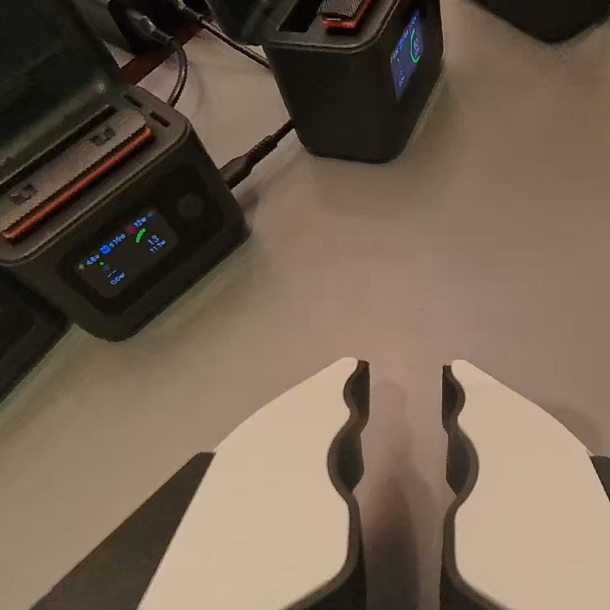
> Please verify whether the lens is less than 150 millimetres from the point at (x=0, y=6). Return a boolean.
false
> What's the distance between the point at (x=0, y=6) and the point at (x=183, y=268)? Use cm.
About 9.1 centimetres apart.
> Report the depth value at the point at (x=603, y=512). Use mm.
Roughly 69 millimetres from the viewpoint.
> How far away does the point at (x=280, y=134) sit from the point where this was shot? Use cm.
The camera is 24.4 centimetres from the point at (x=280, y=134).
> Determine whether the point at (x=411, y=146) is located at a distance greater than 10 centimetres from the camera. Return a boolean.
true
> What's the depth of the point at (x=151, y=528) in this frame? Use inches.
About 3.1 inches from the camera.
